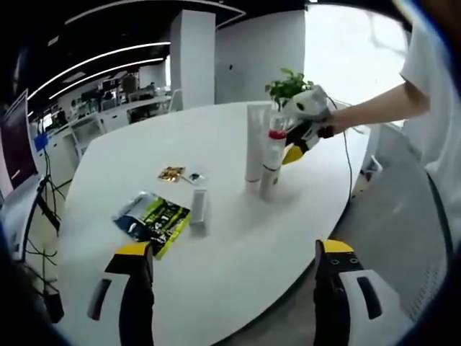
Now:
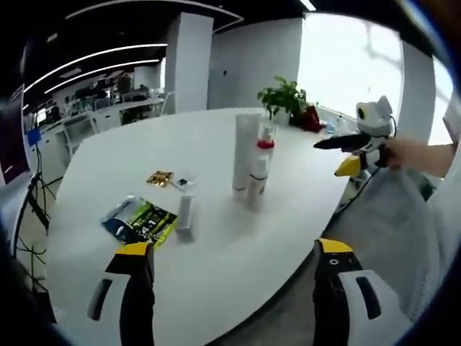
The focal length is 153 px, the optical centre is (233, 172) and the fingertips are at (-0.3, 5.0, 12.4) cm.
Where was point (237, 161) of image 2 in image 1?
[249, 152]
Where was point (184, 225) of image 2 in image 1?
[198, 219]
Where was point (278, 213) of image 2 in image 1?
[292, 202]
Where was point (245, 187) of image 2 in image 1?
[258, 178]
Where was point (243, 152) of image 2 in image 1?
[255, 143]
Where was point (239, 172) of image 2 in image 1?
[252, 164]
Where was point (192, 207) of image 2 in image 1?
[206, 200]
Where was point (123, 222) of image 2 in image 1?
[135, 219]
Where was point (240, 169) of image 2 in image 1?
[252, 160]
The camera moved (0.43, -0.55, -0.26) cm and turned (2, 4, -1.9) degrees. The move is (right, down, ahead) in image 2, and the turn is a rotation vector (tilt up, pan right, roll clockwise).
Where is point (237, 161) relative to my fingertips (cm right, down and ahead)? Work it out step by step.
Match in image 1: (249, 152)
Lens distortion: small
Without the rotation = (249, 152) rotated by (-2, -4, 1.9) degrees = (239, 158)
Parallax in y = 158 - 161 = -3 px, too small to triangulate
Estimated depth ≈ 29.3 cm
Right of the camera ≈ 0.7 cm
Down from the camera ≈ -2.3 cm
Offset = (right, down, depth) - fingertips = (0.7, -2.3, 29.3) - (-0.3, 5.0, 12.4) = (1.0, -7.3, 16.9) cm
Between the fingers? no
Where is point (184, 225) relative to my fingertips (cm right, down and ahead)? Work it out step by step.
Match in image 1: (198, 219)
Lens distortion: small
Without the rotation = (198, 219) rotated by (-2, -4, 1.9) degrees = (184, 224)
Parallax in y = 224 - 225 = -1 px, too small to triangulate
Estimated depth ≈ 23.8 cm
Right of the camera ≈ -8.3 cm
Down from the camera ≈ 8.8 cm
Offset = (right, down, depth) - fingertips = (-8.3, 8.8, 23.8) - (-0.3, 5.0, 12.4) = (-8.0, 3.8, 11.4) cm
Between the fingers? no
